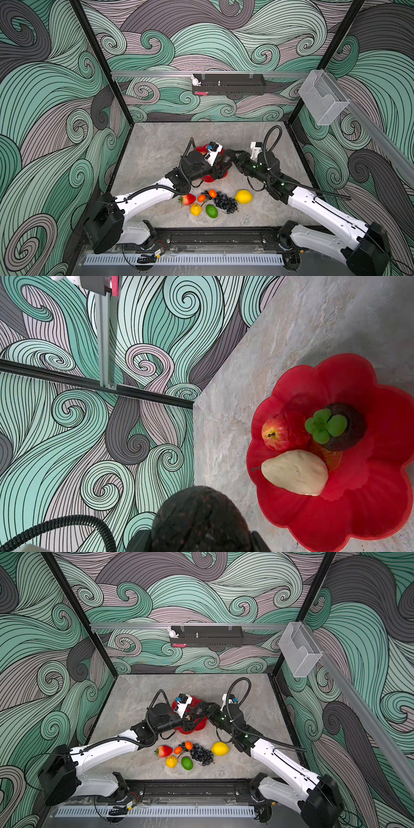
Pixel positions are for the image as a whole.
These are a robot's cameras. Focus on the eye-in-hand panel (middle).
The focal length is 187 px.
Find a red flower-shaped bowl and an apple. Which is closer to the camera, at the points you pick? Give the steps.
Red flower-shaped bowl: pixel (358, 515), depth ≈ 22.4 cm
Apple: pixel (274, 433), depth ≈ 31.0 cm
Comparison: 22.4 < 31.0
Answer: red flower-shaped bowl
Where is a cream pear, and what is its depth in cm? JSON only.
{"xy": [296, 472], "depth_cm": 27.0}
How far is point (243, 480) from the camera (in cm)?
48.0
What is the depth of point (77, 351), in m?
0.637
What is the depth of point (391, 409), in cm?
20.2
